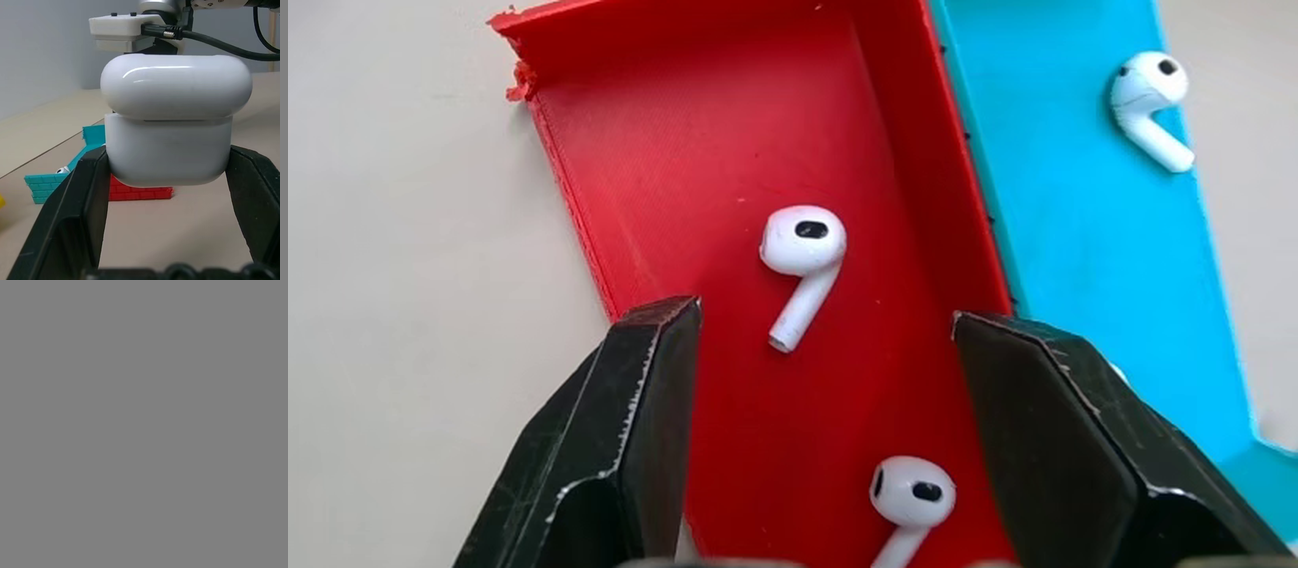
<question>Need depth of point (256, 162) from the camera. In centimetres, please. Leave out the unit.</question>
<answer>7.4</answer>
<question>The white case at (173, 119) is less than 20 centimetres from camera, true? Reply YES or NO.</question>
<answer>YES</answer>
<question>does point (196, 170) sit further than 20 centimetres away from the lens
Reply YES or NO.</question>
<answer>NO</answer>
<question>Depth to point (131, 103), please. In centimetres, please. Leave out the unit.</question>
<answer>7.1</answer>
